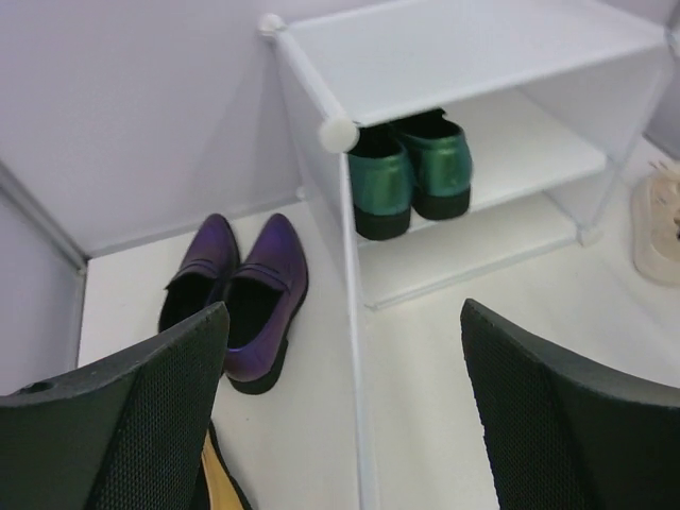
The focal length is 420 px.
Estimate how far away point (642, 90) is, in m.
0.512
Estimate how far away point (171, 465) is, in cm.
10.0
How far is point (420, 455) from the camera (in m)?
0.508
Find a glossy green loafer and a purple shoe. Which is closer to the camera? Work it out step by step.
Glossy green loafer: at (436, 142), depth ≈ 47.5 cm
Purple shoe: at (266, 292), depth ≈ 59.2 cm
Depths: 47.5 < 59.2
Answer: glossy green loafer
